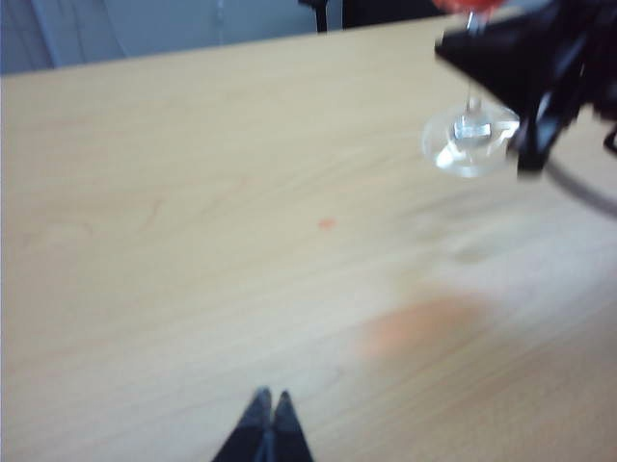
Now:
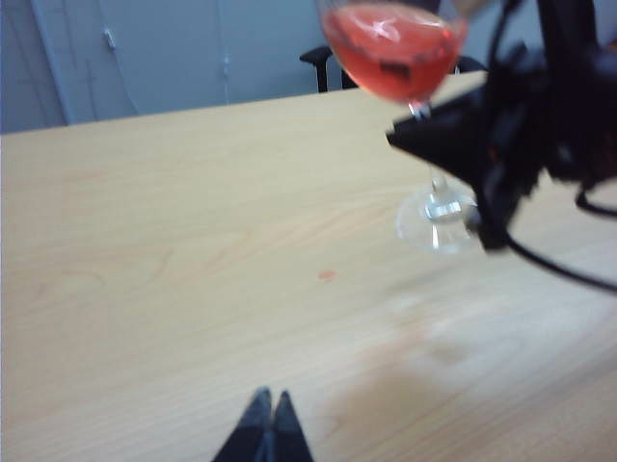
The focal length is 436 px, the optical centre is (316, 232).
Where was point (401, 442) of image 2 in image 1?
[404, 392]
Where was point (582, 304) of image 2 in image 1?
[595, 252]
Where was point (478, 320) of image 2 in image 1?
[485, 269]
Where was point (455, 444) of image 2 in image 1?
[460, 394]
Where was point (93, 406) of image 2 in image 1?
[84, 358]
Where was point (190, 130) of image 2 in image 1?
[181, 72]
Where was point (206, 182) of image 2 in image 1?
[199, 127]
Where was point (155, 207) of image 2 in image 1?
[145, 153]
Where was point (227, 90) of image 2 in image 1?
[221, 35]
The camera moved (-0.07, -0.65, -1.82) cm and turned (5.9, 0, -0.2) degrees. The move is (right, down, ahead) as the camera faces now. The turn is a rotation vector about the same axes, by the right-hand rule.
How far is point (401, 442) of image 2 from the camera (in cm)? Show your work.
Same point in image 1: (404, 392)
Lens distortion: small
Without the rotation = (404, 392) rotated by (-5.9, 0, 0.2) degrees = (407, 445)
Shift in x = 407 - 401 = 6 px, too small to triangulate
Estimated depth ≈ 23.2 cm
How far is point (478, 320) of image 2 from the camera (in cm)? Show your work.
Same point in image 1: (485, 269)
Lens distortion: small
Without the rotation = (485, 269) rotated by (-5.9, 0, 0.2) degrees = (487, 315)
Shift in x = 487 - 478 = 9 px, too small to triangulate
Estimated depth ≈ 30.6 cm
